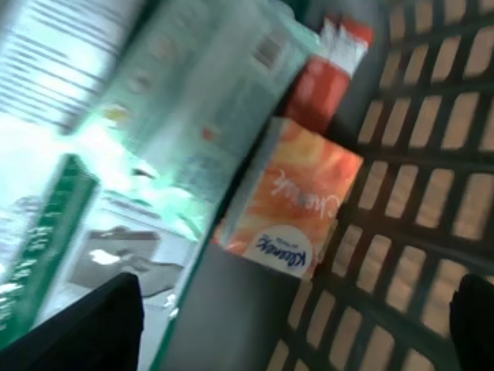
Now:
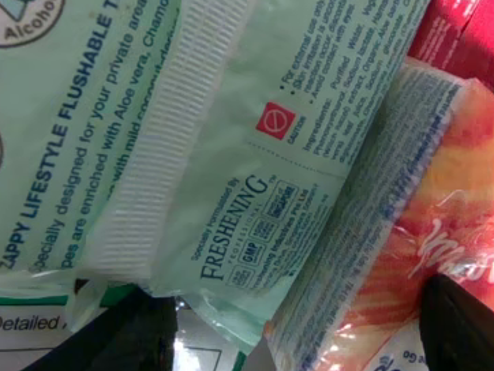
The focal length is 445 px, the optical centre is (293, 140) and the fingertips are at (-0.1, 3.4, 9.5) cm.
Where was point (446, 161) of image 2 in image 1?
[281, 147]
